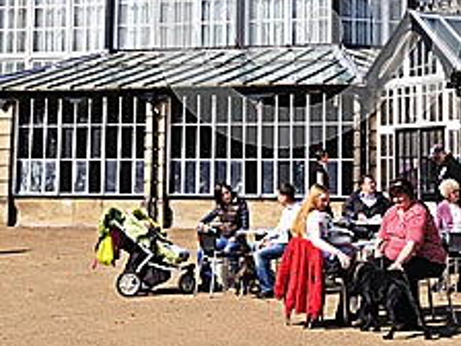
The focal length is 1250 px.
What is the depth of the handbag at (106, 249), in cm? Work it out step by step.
Edges: (108, 233), (110, 266)
Actual span ≈ 36.9 cm
Apparent span = sqrt((110 - 108)^2 + (266 - 233)^2) = 33 px
Distance = focal length * actual span / apparent span = 1250 * 36.9 / 33 = 1397.7 cm
